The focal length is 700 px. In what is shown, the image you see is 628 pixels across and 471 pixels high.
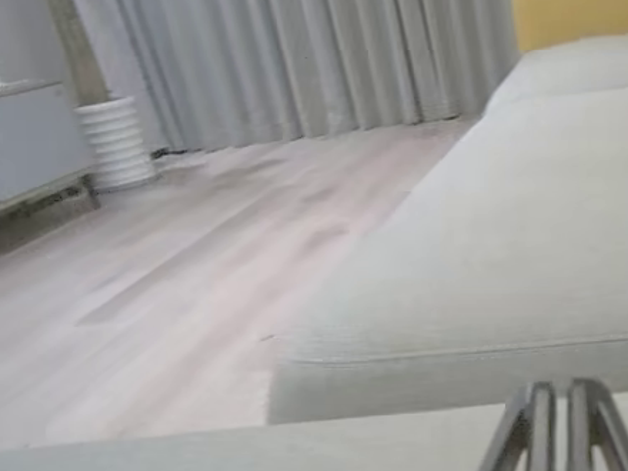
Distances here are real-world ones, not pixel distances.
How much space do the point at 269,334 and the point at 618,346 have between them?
3.702 feet

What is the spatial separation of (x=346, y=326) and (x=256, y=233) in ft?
5.77

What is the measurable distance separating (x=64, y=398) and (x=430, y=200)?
0.96 meters

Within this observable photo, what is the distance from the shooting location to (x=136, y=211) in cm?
300.2

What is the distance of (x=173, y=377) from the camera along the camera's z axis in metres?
1.47

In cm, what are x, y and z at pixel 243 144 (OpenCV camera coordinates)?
(-32.9, -45.2, 403.9)

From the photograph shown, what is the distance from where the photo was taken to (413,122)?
3.71 m

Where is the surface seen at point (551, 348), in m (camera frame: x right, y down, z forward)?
(0.169, 0.081, 0.496)

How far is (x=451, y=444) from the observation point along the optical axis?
0.33 m

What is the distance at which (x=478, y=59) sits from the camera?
3.51 m

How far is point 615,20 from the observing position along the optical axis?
247.9 cm

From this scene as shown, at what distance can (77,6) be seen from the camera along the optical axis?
373.6 cm

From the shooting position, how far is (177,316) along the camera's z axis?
5.895 ft

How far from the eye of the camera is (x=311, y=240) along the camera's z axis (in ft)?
6.95

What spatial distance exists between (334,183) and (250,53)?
139.6 cm

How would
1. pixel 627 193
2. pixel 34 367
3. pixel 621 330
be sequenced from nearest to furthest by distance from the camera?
1. pixel 621 330
2. pixel 627 193
3. pixel 34 367

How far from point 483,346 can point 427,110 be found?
10.752 feet

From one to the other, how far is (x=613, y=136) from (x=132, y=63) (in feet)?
11.29

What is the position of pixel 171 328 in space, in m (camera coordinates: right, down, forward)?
(-0.302, 0.214, 1.731)

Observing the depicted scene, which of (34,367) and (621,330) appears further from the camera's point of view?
(34,367)

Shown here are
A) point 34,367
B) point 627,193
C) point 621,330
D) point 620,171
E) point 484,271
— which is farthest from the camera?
point 34,367

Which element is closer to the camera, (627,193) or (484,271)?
(484,271)

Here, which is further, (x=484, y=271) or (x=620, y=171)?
(x=620, y=171)
